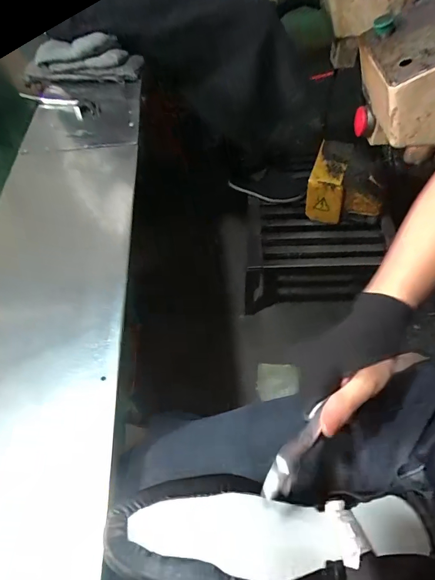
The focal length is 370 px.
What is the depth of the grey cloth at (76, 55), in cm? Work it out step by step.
Endpoints: (29, 63), (144, 62)
Real size ~ 26.1 cm
Size in the image = sqrt((144 - 29)**2 + (63 - 62)**2) = 115 px
Distance = focal length * real size / size in the image = 370 * 26.1 / 115 = 84.0 cm
